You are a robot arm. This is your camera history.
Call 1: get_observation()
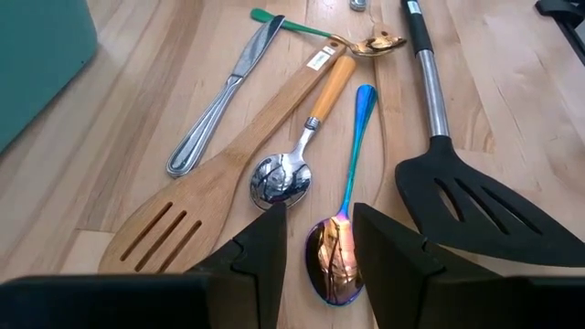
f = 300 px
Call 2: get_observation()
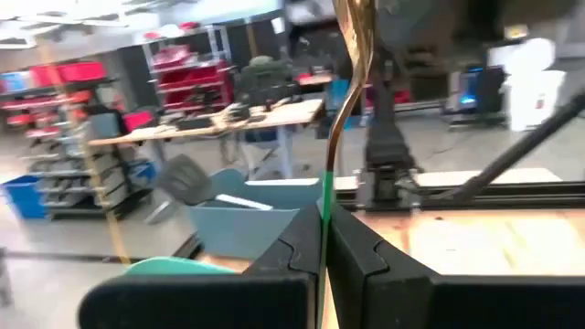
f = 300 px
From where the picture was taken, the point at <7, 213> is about 3.252 meters away.
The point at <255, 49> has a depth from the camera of 4.307 meters.
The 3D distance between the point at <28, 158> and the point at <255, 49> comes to 2.970 meters.
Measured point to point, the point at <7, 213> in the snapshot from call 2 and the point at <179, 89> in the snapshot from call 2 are 2.705 meters apart.
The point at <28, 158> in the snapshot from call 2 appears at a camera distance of 2.814 meters.
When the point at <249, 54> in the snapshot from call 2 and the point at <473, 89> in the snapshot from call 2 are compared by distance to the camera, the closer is the point at <473, 89> in the snapshot from call 2.
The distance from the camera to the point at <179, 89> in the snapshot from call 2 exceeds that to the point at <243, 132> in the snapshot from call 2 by 2.396 meters.
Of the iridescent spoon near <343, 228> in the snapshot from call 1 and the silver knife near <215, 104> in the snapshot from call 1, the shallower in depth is the iridescent spoon.
